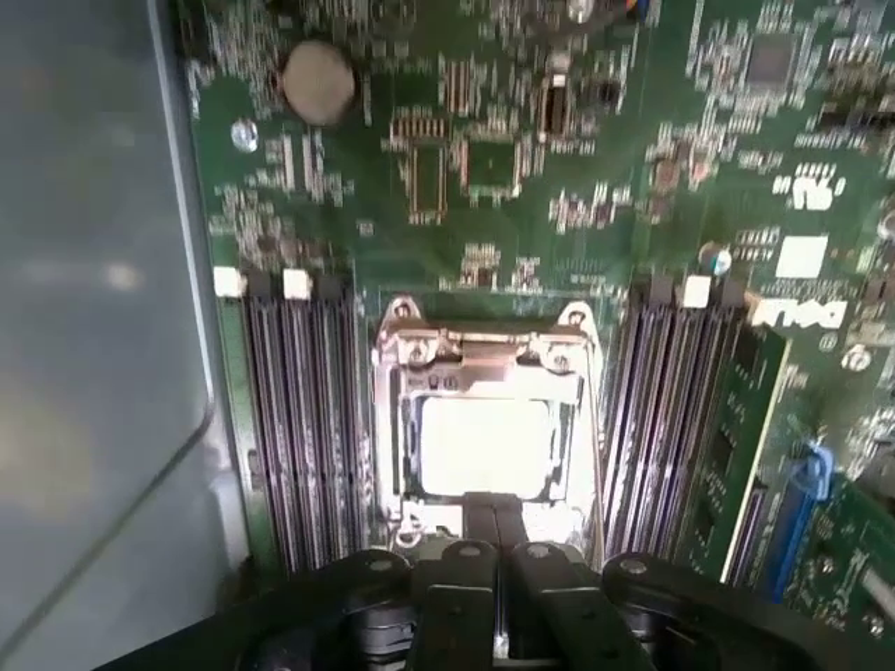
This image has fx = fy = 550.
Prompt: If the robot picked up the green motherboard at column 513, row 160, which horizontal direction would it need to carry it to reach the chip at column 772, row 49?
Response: right

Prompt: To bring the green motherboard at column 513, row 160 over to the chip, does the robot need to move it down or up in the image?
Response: up

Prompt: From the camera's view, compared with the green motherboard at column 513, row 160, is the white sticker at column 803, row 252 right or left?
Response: right

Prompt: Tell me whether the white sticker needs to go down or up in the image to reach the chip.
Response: up

